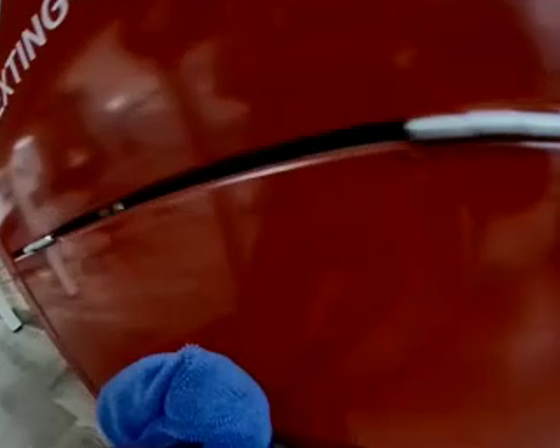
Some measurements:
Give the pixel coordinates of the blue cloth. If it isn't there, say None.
column 196, row 408
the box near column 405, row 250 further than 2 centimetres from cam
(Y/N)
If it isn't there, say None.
Y.
